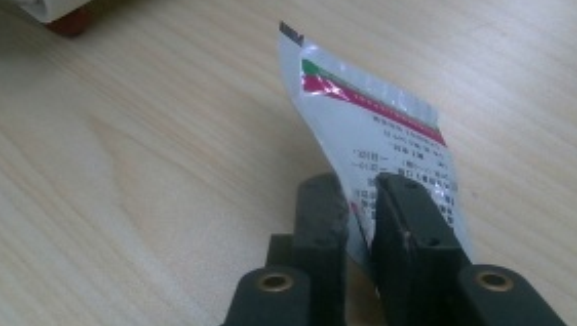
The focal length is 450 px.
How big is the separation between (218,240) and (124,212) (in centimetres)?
2.9

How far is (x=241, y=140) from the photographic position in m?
0.15

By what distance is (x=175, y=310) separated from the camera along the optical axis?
11.6 cm

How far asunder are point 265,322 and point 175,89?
118mm

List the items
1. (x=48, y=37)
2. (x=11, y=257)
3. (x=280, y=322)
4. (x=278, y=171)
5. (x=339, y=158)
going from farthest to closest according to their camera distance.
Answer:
(x=48, y=37), (x=278, y=171), (x=11, y=257), (x=339, y=158), (x=280, y=322)

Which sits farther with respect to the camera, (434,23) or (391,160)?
(434,23)

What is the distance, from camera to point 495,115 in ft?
0.56

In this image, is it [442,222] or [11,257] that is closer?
[442,222]

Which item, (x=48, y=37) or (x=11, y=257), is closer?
(x=11, y=257)

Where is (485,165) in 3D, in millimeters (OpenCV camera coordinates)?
(70, 1, 154)

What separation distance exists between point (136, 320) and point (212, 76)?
0.296 feet

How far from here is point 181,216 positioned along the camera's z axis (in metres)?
0.13

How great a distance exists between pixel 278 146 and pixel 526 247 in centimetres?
8.6

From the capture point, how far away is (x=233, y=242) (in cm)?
12.8

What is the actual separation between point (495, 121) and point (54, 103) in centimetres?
15.8

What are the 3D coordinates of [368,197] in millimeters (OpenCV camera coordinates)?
(18, 8, 97)

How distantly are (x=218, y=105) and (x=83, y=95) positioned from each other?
0.04 metres

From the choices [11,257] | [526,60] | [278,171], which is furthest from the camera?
[526,60]

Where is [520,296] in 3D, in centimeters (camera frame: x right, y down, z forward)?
(3.5, 2.0, 6.4)

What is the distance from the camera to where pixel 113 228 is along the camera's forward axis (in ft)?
0.42

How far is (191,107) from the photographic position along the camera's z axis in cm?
15.7

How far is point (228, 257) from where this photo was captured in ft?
0.41

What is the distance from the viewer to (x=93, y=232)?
12.7 centimetres
